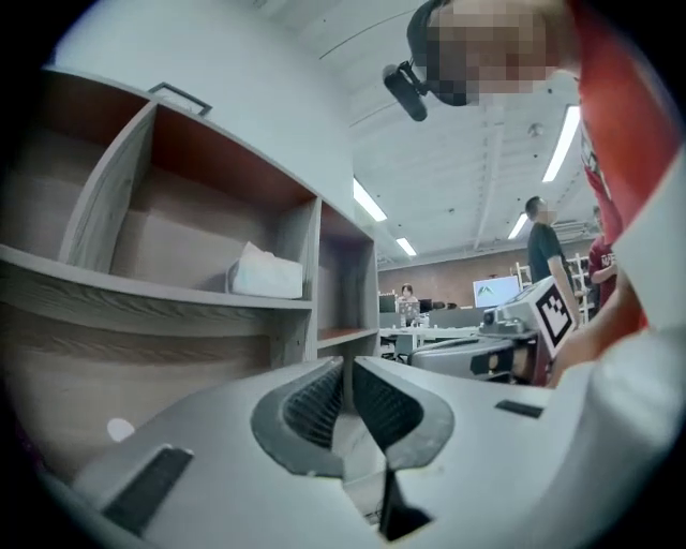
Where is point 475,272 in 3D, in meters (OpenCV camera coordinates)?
(3.421, -0.040, 3.501)

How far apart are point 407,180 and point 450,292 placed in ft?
9.800

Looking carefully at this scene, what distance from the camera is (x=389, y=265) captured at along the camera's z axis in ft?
14.805

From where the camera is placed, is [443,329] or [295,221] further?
[443,329]

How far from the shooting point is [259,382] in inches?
2.62

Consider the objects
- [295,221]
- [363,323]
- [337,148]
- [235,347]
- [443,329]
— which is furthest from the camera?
[443,329]

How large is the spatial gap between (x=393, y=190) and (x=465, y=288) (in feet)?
10.104

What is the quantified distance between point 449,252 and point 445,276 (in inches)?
27.29

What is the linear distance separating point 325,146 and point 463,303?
4.421 meters

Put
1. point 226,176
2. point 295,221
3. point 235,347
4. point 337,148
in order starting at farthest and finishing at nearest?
point 337,148
point 295,221
point 235,347
point 226,176

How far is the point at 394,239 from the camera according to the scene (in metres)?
3.758

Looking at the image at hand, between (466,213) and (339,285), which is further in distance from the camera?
(466,213)

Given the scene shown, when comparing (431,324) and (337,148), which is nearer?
(337,148)

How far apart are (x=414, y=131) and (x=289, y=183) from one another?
210.0 cm

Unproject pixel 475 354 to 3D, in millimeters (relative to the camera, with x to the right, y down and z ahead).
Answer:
(111, 67, 105)

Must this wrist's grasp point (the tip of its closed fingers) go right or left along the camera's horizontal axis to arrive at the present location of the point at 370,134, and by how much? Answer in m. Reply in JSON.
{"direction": "right", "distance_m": 0.310}

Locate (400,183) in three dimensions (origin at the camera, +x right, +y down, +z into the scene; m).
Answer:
(0.909, -1.441, 2.292)

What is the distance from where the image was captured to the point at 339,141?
27.95 inches

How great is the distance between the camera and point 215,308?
22.9 centimetres

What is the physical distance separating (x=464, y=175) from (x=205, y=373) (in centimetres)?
319.2

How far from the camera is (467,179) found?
1.971 meters

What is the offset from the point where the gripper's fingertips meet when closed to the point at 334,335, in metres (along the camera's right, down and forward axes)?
(-0.025, 0.078, 0.225)

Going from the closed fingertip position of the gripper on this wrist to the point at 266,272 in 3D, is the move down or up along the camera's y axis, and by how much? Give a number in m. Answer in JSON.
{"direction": "up", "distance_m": 0.055}

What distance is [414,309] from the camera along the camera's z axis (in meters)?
2.256

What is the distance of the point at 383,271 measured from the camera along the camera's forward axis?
181.66 inches

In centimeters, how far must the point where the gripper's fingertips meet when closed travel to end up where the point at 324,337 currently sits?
21.1

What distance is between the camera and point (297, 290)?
239 mm
